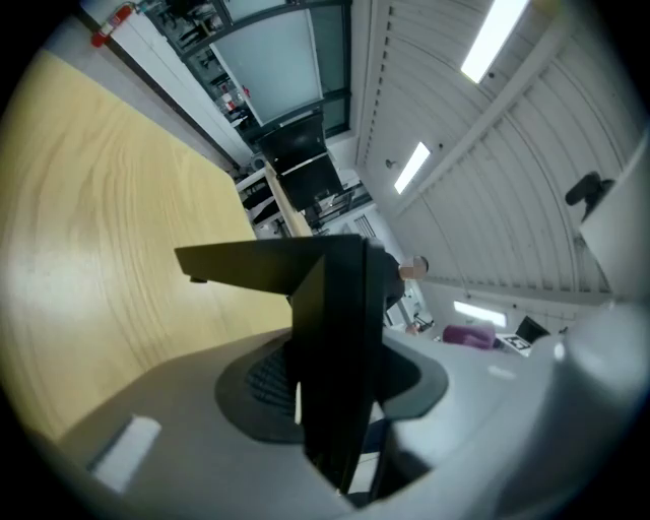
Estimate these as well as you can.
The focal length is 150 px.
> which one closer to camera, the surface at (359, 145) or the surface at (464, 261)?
The surface at (464, 261)
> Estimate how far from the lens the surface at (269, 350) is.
0.08 m
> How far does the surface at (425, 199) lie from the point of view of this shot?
2.30 m
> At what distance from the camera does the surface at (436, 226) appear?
2.35 m
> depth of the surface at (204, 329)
0.14 m
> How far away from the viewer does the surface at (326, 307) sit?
0.08 m
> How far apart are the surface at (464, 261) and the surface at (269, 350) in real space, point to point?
2.94 m
